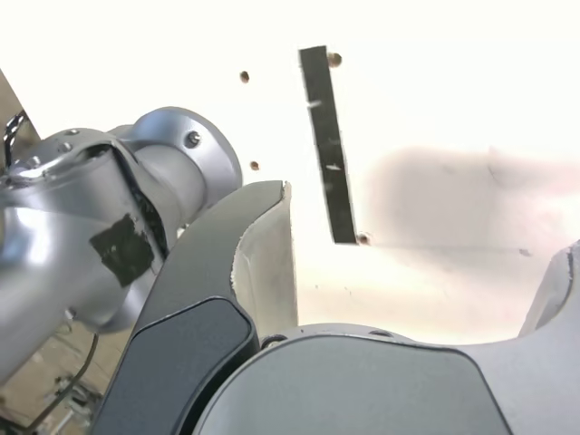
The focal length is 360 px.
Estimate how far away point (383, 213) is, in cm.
26.5
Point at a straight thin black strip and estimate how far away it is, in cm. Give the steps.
Position in the image: (326, 146)
Endpoints: (311, 47), (345, 244)
Span in pixels = √((345 - 311)² + (244 - 47)²) = 200 px
Physical span ≈ 15.0 cm
Depth = focal length · physical span / span in pixels = 360 · 15.0 / 200 = 27.0 cm
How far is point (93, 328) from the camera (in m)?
0.228
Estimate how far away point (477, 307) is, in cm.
28.4
